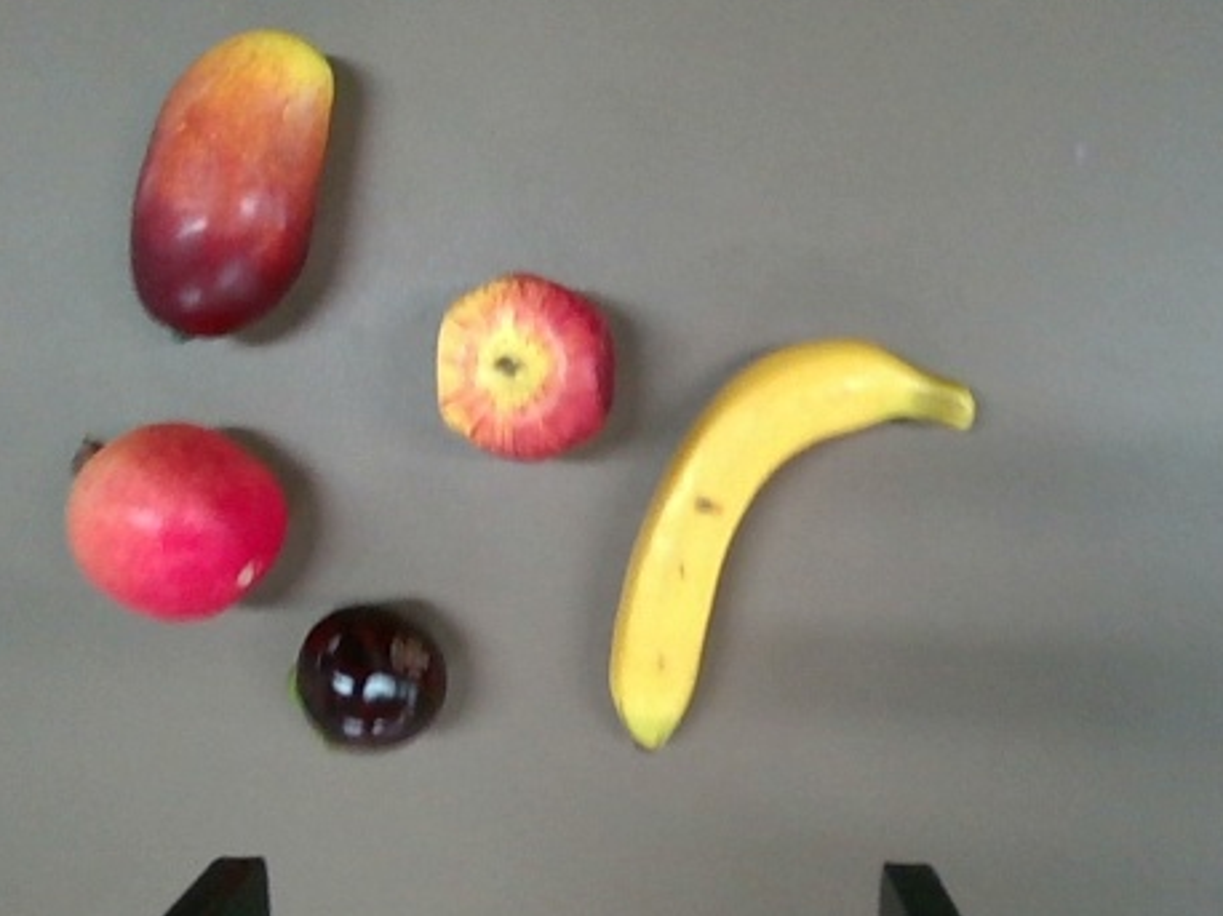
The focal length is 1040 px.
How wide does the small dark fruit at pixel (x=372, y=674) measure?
approx. 2 in
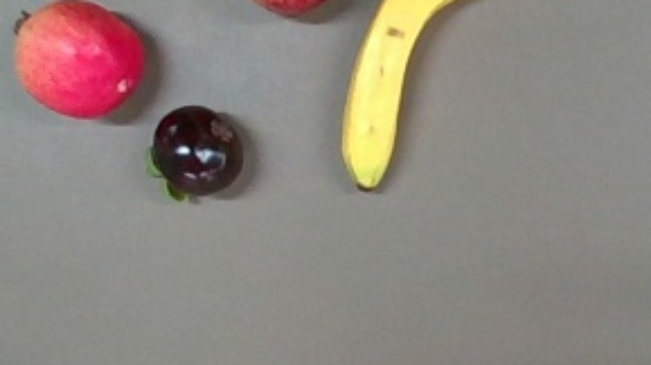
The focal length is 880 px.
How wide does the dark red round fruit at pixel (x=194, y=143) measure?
approx. 2 in
